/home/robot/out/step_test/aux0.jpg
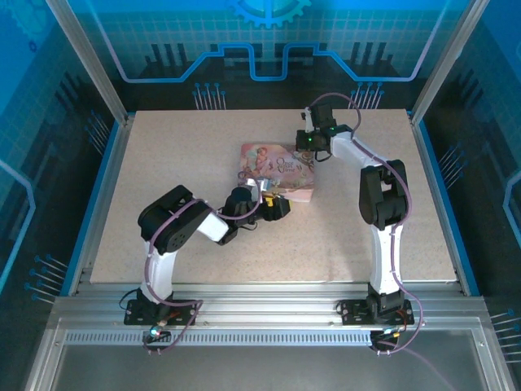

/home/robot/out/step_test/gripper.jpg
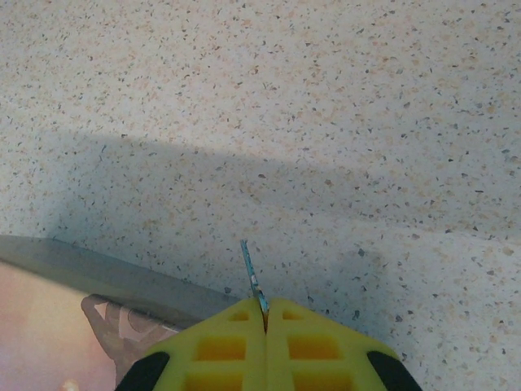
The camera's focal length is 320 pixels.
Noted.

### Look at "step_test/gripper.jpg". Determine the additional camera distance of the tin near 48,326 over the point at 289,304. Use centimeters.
Approx. 2.3 cm

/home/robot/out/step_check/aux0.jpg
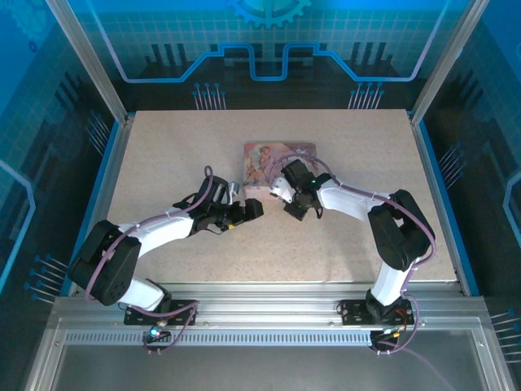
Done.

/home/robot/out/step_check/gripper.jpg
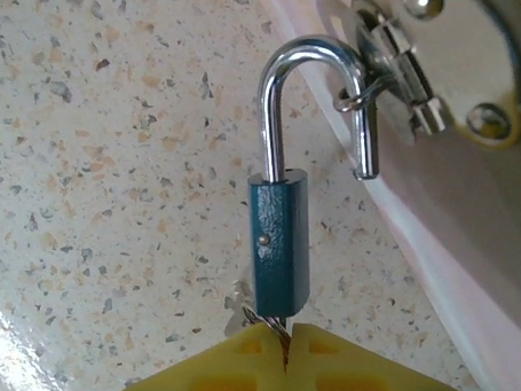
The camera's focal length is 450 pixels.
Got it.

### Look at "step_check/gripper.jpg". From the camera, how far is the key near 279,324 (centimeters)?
Approx. 8.6 cm

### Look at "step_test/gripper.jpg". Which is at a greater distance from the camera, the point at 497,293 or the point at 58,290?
The point at 497,293

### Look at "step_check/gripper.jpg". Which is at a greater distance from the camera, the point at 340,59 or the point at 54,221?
The point at 54,221

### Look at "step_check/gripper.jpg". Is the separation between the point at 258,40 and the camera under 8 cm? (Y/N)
N

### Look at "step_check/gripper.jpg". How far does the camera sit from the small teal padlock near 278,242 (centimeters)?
Approx. 7.9 cm

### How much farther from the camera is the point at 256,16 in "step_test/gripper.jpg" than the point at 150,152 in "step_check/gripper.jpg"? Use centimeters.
9.9 cm

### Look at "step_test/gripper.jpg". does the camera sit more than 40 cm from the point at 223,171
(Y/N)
N

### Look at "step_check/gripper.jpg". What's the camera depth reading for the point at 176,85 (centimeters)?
Approx. 11.6 cm

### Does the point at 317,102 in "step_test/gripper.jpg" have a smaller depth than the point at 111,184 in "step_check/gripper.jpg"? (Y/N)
N

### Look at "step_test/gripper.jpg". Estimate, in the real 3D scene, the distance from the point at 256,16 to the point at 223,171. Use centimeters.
Approx. 11.2 cm

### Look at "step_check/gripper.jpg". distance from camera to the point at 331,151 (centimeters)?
Approx. 12.6 cm

